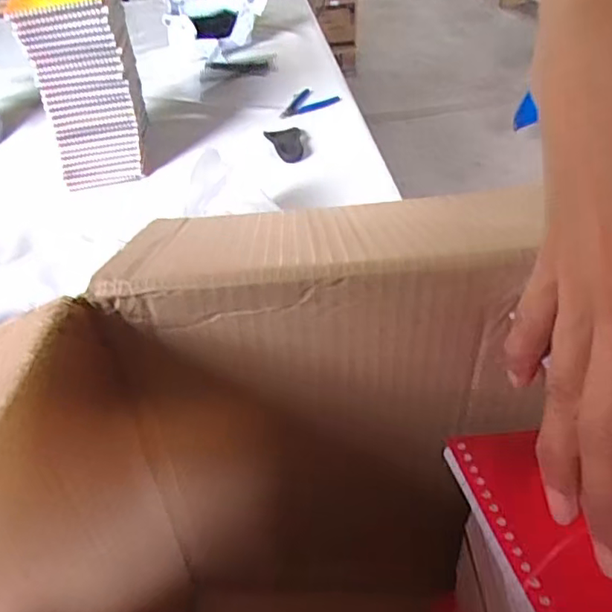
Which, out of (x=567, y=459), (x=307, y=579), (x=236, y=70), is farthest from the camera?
(x=236, y=70)

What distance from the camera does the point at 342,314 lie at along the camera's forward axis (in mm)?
261

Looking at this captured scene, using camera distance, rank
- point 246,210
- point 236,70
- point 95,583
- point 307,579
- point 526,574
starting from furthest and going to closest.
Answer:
point 236,70 → point 246,210 → point 307,579 → point 95,583 → point 526,574

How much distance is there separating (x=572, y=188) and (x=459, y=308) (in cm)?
8.6

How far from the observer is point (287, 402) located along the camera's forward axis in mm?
304

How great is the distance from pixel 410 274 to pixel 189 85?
1.094 m

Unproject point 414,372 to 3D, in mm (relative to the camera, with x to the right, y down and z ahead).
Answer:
(51, 31, 287)

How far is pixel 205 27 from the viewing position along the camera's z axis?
1.269m

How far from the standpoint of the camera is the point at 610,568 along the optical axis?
7.52 inches

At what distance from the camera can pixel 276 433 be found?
12.72 inches

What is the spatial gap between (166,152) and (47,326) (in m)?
0.892

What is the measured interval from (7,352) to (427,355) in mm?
185

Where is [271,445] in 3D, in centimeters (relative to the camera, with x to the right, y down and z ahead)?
(-2.1, 7.9, 33.1)

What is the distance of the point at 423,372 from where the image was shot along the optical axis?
28.8cm

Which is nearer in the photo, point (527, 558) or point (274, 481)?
point (527, 558)

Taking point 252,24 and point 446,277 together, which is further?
point 252,24

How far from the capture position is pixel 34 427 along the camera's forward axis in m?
0.210

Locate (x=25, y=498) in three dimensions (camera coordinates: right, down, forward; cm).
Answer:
(-10.1, 6.9, 20.3)

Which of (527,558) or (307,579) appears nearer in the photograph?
(527,558)

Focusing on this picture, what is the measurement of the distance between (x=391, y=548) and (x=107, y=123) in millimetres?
715

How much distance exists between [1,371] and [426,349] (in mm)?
184

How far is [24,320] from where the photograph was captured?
0.239m

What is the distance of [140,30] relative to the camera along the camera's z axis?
156.2 cm
